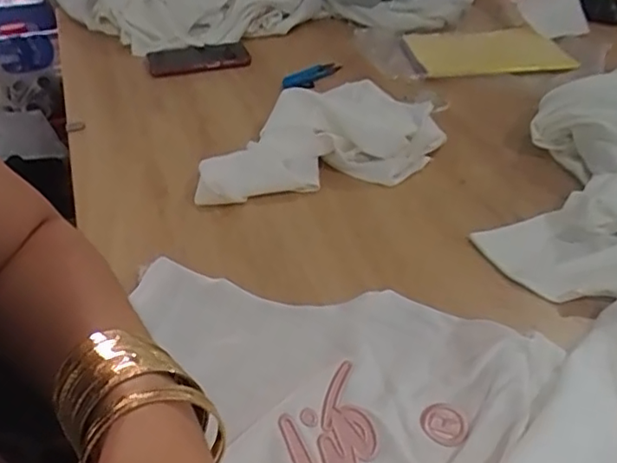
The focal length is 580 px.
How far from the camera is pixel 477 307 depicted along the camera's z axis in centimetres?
52.4

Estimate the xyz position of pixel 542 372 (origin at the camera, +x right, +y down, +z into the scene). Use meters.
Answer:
(0.189, 0.114, 0.471)

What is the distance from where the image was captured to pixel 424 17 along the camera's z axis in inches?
41.66

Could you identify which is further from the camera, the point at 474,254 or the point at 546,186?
the point at 546,186

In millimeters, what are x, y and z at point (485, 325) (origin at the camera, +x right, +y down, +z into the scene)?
(151, 80, 498)

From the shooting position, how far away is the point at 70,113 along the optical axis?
0.839 metres

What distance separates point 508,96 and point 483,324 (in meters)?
0.518

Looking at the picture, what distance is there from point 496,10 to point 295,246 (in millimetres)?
857

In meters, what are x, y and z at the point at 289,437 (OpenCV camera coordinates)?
(-0.014, 0.150, 0.426)

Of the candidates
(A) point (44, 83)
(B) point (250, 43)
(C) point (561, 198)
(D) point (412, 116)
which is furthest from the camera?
(A) point (44, 83)

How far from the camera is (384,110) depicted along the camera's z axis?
2.455ft

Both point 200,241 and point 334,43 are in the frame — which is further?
point 334,43

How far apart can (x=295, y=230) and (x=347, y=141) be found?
13.6 cm

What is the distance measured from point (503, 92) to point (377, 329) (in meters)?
0.546

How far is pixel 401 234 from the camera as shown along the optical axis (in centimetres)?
62.5

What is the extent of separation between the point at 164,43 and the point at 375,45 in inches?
14.53

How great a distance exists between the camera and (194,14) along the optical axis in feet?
3.424

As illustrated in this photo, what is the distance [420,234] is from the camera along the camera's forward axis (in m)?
0.631

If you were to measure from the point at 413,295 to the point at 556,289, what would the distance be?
13.2 centimetres

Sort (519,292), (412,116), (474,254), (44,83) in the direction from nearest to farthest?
(519,292) → (474,254) → (412,116) → (44,83)

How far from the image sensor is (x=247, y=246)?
0.606m

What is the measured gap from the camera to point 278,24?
3.583 ft
